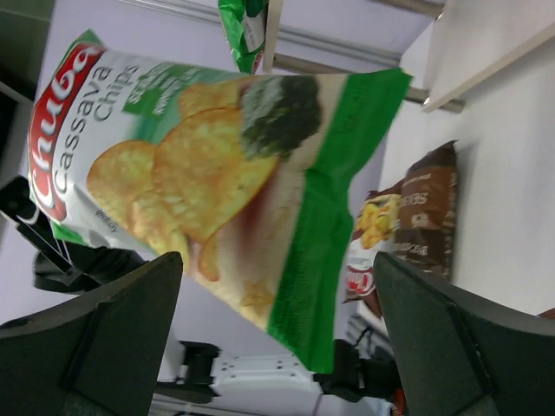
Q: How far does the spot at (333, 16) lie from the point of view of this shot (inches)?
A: 32.8 in
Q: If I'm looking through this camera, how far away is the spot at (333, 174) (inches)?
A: 7.9 in
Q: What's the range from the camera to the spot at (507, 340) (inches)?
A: 2.4 in
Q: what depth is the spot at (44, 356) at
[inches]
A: 2.5 in
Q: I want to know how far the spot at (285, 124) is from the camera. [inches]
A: 8.0 in
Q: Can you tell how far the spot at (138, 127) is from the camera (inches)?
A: 8.8 in
